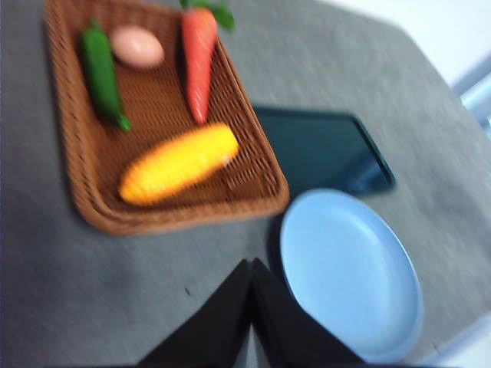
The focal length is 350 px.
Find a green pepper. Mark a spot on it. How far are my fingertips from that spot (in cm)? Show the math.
Where the fingertips would meet: pixel (254, 268), depth: about 12.3 cm
Green pepper: pixel (100, 69), depth: about 35.1 cm
Forward = object depth - fingertip depth = 35.1 - 12.3 = 22.8 cm
Right of the fingertips: about -15.1 cm
Down from the fingertips: about -14.5 cm
Distance = sqrt(forward^2 + right^2 + down^2) = sqrt(22.8^2 + (-15.1)^2 + (-14.5)^2) = 31.0 cm
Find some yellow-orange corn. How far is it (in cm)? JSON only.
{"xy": [177, 162], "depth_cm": 31.7}
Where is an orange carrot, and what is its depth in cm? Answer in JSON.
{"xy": [198, 57], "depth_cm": 41.0}
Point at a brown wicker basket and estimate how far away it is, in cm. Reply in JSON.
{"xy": [91, 214], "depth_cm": 24.4}
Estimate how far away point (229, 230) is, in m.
0.370
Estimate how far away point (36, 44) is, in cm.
37.4
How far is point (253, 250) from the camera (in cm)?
37.2
